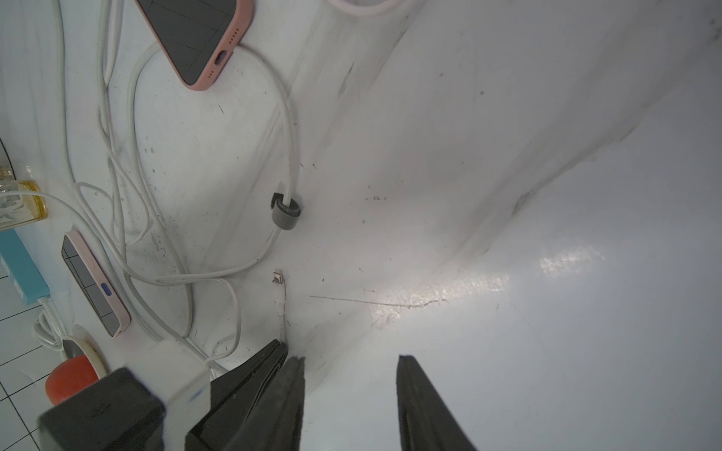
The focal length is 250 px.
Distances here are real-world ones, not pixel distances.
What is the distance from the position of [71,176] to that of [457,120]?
0.461 metres

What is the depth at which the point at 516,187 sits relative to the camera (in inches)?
4.64

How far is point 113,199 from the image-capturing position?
287mm

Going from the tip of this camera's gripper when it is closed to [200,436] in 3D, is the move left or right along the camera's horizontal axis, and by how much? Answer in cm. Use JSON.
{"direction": "left", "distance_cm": 8.5}

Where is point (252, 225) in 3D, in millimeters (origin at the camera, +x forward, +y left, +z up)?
(201, 78, 0)

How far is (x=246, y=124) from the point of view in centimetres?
17.8

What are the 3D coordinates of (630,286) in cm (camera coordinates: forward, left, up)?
(10.9, -12.1, -2.5)

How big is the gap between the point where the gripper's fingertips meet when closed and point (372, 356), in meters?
0.097

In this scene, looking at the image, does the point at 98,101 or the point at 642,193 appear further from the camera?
the point at 98,101

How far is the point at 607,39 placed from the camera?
93 mm

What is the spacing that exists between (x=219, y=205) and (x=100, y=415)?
0.150 meters

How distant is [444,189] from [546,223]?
0.154 ft

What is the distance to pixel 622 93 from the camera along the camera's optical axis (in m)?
0.095

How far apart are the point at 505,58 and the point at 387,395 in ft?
0.668

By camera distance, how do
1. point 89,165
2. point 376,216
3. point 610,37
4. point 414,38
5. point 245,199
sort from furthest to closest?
1. point 89,165
2. point 245,199
3. point 376,216
4. point 414,38
5. point 610,37

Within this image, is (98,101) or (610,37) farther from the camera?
(98,101)

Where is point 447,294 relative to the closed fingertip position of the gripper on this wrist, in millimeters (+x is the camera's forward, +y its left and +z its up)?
(51, -55, 14)

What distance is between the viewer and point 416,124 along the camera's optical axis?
13.0 centimetres

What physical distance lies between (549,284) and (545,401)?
0.065 metres

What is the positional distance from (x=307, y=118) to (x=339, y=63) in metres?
0.034

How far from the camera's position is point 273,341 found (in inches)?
8.17

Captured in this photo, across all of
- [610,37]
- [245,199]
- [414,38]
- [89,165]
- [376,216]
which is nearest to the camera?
[610,37]

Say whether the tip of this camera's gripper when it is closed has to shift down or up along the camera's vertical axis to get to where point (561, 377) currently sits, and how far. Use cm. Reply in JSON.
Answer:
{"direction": "down", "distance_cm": 2.3}

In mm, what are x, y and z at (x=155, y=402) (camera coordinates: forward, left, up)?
(91, 70, -60)

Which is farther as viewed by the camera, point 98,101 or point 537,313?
point 98,101

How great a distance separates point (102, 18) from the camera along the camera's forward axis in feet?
0.708

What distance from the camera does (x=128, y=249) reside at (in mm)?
311
